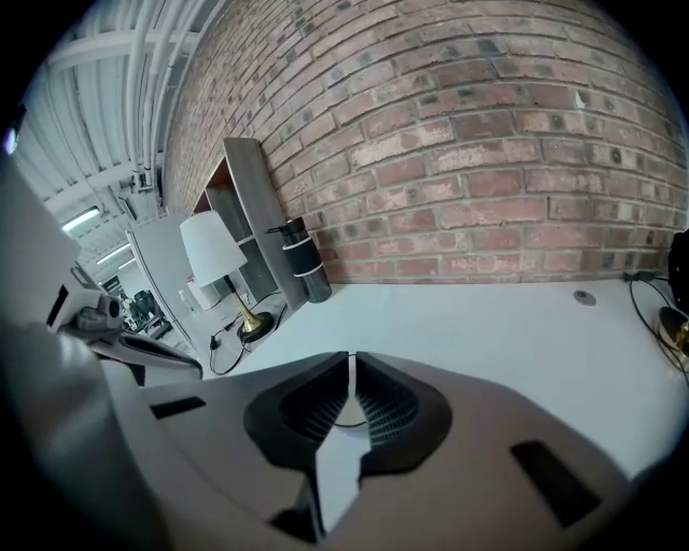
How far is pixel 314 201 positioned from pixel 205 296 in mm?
926

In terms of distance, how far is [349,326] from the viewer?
36.1 centimetres

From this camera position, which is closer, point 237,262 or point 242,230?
point 237,262

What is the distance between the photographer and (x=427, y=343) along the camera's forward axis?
259mm

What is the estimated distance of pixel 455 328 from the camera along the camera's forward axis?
0.862ft

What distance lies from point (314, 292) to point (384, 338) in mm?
250

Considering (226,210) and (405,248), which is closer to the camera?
(405,248)

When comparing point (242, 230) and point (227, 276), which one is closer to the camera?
point (227, 276)

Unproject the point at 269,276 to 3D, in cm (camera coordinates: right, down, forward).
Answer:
(-37.3, 0.7, 73.0)

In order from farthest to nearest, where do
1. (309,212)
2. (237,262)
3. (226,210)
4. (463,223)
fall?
1. (226,210)
2. (309,212)
3. (237,262)
4. (463,223)

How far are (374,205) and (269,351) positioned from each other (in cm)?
43.4

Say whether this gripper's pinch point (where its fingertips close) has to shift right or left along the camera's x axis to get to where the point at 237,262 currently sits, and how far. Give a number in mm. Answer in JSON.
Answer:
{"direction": "left", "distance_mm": 285}

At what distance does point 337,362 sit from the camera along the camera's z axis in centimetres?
9.3

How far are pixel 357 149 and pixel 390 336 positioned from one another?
1.360 feet

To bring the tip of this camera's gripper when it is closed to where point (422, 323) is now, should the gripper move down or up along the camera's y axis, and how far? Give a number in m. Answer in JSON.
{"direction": "down", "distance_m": 0.044}

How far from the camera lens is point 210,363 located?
373 millimetres

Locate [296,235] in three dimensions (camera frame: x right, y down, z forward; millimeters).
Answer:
(-135, -103, 409)

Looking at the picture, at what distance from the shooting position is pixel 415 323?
310 mm

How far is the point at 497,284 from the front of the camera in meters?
0.31

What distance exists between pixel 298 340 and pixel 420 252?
1.177ft

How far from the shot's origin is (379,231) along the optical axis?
1.322 ft

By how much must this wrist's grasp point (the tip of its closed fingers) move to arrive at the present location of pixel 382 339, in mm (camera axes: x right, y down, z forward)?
(73, 73, 194)

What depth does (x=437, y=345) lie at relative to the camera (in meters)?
0.25

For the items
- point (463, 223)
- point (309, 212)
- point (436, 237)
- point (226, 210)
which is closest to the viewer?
point (463, 223)

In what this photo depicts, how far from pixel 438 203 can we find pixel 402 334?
10.94 inches

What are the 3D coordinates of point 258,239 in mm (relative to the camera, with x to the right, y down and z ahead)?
(-270, -106, 451)

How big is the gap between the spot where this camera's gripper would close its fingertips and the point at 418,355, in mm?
204
